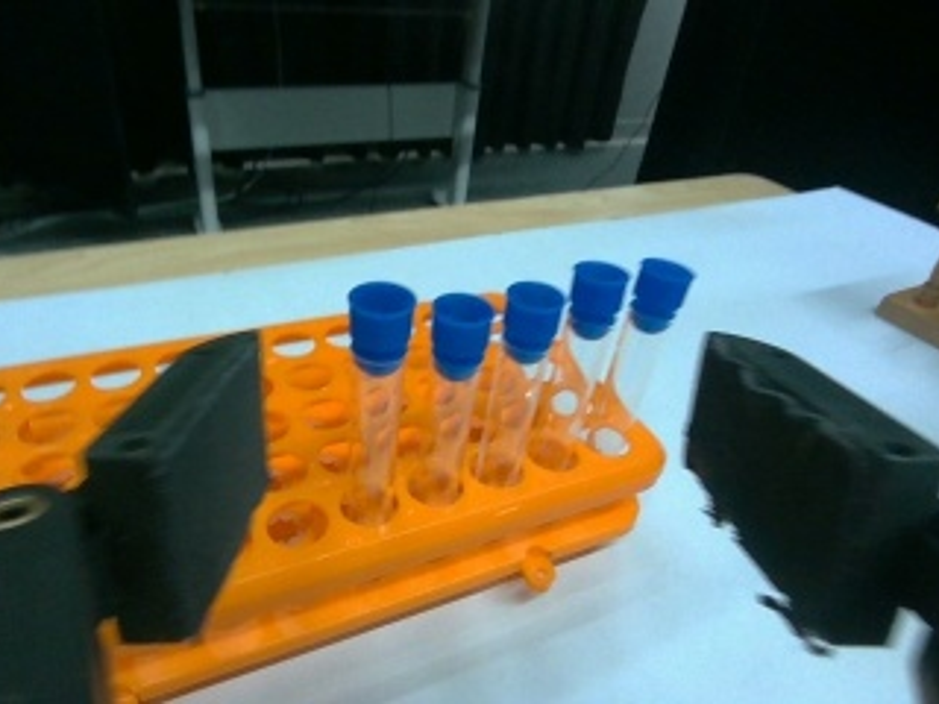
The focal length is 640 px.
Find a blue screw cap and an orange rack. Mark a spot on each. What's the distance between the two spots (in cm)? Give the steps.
Blue screw cap: pixel (535, 300), depth ~ 17.7 cm
Orange rack: pixel (330, 576), depth ~ 18.3 cm
Gap across the image ~ 9.8 cm
Depth gap = 18.3 - 17.7 = 0.6 cm
Distance = sqrt(gap across the image**2 + depth gap**2) = sqrt(9.8**2 + 0.6**2) = 9.8 cm
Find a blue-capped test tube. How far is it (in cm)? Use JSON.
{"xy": [382, 300], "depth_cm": 15.8}
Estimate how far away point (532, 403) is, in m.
0.192
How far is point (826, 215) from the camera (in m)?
0.572
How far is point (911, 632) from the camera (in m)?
0.230
